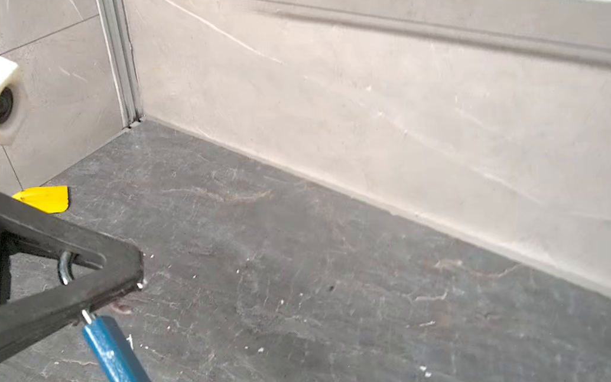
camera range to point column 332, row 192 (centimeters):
66
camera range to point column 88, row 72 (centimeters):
74
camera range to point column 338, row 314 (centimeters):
48
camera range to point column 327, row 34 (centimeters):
60
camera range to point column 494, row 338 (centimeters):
47
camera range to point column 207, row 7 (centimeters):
67
